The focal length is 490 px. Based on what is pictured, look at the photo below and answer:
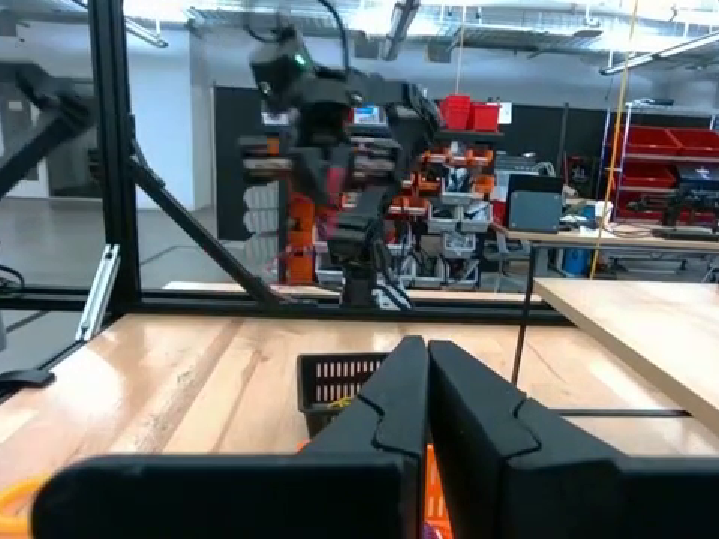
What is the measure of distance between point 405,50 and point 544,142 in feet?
4.702

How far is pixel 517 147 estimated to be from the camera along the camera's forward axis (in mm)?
4141

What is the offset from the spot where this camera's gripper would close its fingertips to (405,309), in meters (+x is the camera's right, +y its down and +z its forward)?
(0.058, 0.043, 0.649)

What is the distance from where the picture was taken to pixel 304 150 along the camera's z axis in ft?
1.745

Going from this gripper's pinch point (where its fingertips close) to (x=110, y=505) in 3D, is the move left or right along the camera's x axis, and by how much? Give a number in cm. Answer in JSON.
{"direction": "left", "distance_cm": 3.3}

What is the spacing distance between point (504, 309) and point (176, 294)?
532 mm

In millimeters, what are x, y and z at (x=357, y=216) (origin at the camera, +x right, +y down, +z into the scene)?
(-2, -78, 712)

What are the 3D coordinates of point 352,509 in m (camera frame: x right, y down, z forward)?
(0.000, 0.018, 0.035)

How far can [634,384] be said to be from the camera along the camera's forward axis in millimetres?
564

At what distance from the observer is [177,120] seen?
3976 millimetres

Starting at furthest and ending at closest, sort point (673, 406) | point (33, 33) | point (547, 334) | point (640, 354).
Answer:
point (33, 33), point (547, 334), point (673, 406), point (640, 354)

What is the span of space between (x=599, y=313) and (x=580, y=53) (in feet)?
14.613

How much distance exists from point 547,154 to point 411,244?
2.417 metres

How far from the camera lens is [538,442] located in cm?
6.0

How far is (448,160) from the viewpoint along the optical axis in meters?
2.210

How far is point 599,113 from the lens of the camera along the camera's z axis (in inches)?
159.29

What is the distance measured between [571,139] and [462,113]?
241.6 cm

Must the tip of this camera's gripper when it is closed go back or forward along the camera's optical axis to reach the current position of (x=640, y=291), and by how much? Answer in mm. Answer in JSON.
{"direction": "forward", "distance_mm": 323}

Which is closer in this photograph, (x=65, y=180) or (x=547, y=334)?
(x=547, y=334)

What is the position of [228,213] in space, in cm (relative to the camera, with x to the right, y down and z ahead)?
(-101.2, -43.7, 380.1)

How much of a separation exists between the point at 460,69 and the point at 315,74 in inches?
155.16

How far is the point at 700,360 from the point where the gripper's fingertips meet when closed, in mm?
259

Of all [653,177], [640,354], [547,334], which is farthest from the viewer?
[653,177]

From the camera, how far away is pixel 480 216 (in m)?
2.262

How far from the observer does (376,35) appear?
4.013 metres

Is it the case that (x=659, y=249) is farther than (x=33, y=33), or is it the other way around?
(x=33, y=33)

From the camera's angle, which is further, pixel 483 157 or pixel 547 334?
pixel 483 157
